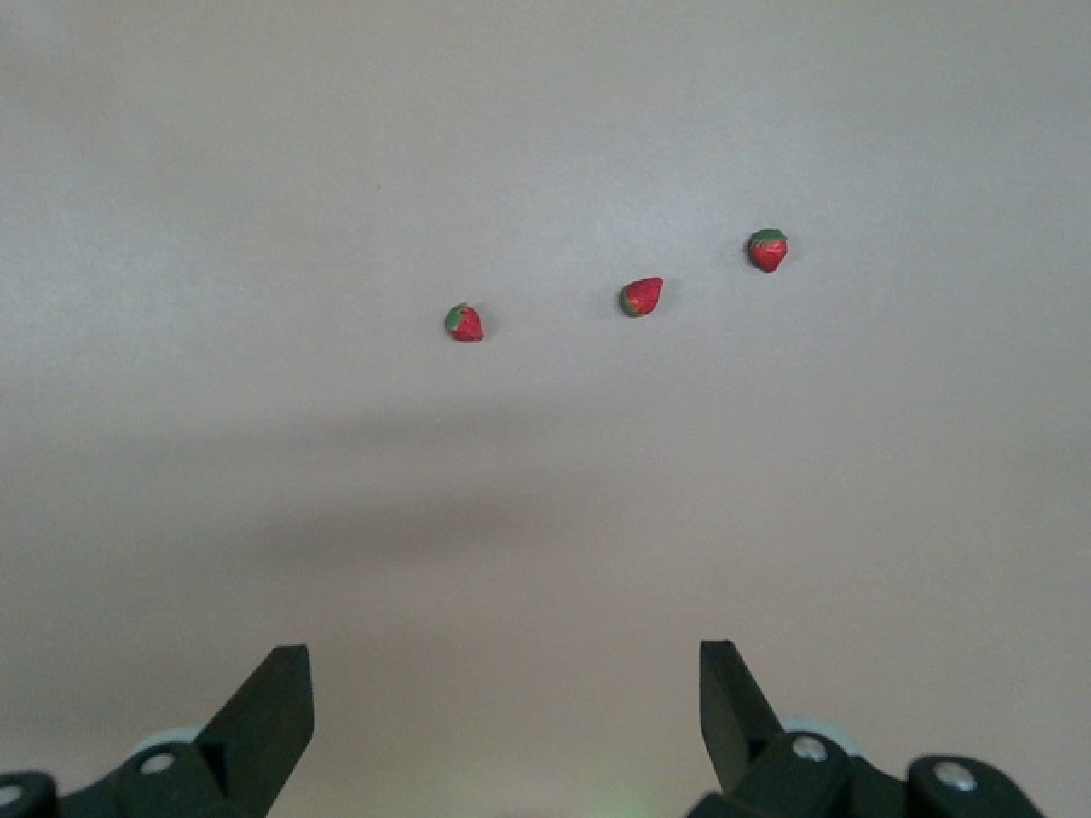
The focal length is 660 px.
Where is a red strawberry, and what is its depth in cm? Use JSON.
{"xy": [767, 247], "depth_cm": 57.6}
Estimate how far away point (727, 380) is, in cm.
61.5
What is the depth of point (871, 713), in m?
0.669
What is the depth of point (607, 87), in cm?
57.2
